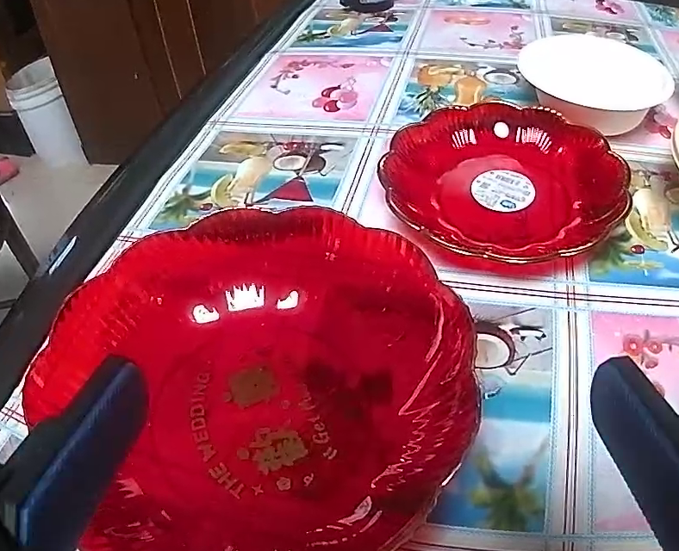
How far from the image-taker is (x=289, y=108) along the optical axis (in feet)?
1.471

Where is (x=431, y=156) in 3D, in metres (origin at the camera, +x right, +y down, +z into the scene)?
(0.063, -0.082, 0.357)

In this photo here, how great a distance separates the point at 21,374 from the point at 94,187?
1600 millimetres

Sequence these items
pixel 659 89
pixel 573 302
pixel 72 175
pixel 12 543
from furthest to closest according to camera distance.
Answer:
pixel 72 175 → pixel 659 89 → pixel 573 302 → pixel 12 543

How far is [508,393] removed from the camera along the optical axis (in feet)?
0.805

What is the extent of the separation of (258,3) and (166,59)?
13.22 inches

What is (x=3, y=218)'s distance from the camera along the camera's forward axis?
3.310ft

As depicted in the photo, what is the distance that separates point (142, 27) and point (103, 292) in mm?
1398

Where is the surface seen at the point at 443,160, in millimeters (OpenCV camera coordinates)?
(73, -80, 361)

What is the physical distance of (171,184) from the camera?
390 mm

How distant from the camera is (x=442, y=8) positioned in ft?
1.939

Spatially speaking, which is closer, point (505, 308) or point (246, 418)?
point (246, 418)

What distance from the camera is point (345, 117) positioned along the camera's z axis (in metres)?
0.429

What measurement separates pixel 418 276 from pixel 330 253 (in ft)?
0.180

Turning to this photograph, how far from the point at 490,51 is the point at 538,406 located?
393mm

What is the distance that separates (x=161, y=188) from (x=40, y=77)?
1733 millimetres

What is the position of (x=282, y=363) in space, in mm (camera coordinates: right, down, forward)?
(-30, 46, 271)

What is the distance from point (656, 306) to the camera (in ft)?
0.865

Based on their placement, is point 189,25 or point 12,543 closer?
point 12,543

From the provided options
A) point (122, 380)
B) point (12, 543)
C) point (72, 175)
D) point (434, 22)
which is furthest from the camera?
point (72, 175)

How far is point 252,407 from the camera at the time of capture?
0.254m

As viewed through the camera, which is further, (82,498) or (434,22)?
(434,22)

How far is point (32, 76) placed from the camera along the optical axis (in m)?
1.663
